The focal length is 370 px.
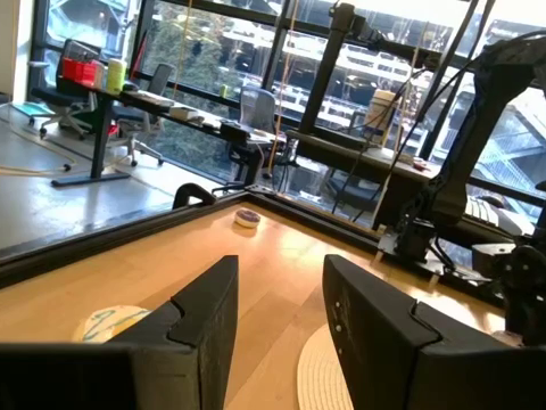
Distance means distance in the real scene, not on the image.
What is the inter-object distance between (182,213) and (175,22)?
4156 mm

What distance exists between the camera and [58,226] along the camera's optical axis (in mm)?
2293

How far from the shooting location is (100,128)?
3.12 meters

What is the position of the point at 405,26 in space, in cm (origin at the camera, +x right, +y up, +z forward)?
(88.9, 120.2, 254.0)

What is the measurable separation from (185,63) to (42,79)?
2225 mm

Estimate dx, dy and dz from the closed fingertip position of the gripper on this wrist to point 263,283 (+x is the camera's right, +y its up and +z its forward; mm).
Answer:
(-18, -89, 403)

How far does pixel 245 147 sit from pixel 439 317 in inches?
94.55

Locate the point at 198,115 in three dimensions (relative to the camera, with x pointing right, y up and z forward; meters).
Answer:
(-0.497, 0.590, 2.413)

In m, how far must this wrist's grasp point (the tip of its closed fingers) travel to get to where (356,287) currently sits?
0.03

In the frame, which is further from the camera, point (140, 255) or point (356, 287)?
point (140, 255)

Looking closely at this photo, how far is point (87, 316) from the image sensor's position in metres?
0.34

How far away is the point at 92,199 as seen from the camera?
284.4cm

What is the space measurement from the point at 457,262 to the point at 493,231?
28.7 centimetres

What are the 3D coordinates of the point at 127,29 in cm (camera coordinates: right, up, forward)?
(-175.6, 212.3, 433.4)

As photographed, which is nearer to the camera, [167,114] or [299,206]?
[299,206]

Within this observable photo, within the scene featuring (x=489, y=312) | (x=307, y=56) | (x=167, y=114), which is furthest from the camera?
(x=307, y=56)

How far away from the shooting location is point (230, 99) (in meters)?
3.98

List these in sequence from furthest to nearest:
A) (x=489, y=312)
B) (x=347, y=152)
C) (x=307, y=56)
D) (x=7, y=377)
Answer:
1. (x=307, y=56)
2. (x=347, y=152)
3. (x=489, y=312)
4. (x=7, y=377)

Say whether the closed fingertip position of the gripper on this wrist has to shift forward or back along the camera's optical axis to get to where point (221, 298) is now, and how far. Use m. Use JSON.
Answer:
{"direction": "back", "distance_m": 0.035}

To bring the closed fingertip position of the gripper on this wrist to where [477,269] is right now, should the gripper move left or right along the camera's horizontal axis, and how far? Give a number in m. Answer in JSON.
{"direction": "right", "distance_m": 0.253}

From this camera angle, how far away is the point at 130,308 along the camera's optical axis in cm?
32.9

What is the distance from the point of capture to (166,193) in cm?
350.7

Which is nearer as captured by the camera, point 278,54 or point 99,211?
point 99,211

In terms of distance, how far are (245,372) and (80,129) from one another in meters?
4.75

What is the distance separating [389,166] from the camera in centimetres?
111.2

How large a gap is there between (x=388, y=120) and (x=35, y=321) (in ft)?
4.85

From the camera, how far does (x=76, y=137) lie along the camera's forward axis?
14.273 feet
